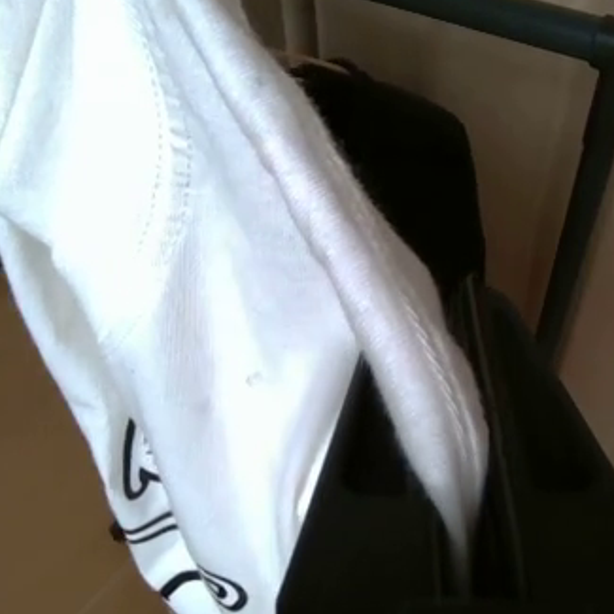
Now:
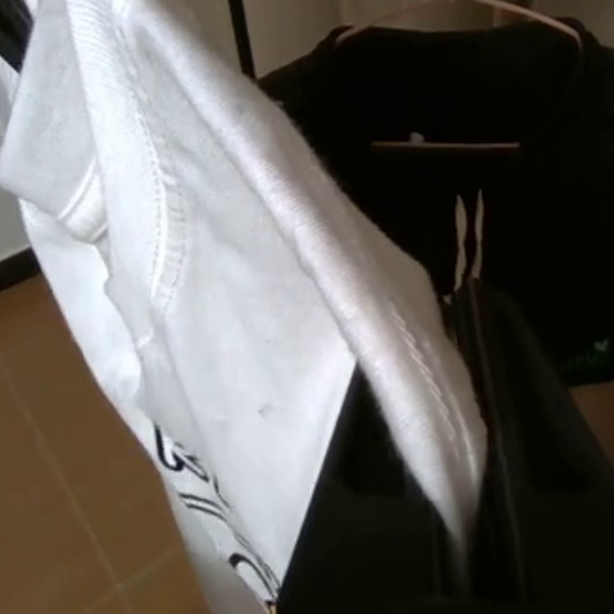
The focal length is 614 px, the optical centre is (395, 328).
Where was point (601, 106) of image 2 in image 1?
[390, 136]
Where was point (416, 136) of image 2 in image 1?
hidden
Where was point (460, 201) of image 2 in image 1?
hidden
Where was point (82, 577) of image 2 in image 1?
out of view
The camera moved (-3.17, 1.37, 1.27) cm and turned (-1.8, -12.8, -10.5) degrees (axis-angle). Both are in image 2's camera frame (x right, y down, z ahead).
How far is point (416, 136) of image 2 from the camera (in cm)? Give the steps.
In image 1: hidden, so can't triangulate
Estimated depth ~ 65.9 cm
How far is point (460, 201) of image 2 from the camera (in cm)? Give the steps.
In image 1: hidden, so can't triangulate
Estimated depth ~ 67.5 cm
